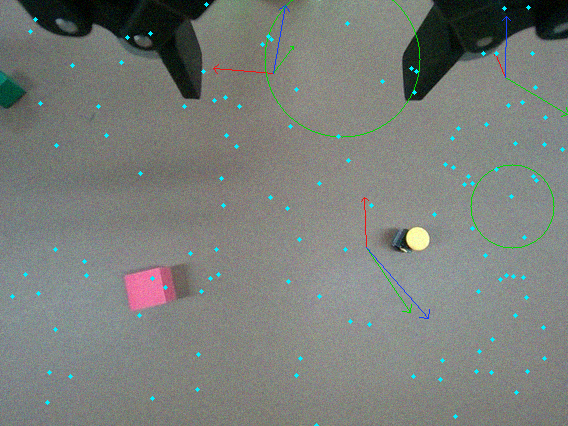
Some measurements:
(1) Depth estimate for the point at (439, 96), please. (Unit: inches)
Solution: 27.3 in
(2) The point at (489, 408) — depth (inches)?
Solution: 23.7 in
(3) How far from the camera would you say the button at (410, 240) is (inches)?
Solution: 22.1 in
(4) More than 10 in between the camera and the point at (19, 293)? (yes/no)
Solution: yes
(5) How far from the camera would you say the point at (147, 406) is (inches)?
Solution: 23.2 in
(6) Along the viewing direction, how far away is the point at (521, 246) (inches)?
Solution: 25.5 in
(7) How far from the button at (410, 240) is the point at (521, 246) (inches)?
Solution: 10.3 in
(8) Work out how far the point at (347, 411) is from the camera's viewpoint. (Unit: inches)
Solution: 23.5 in
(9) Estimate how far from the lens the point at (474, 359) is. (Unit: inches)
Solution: 24.2 in
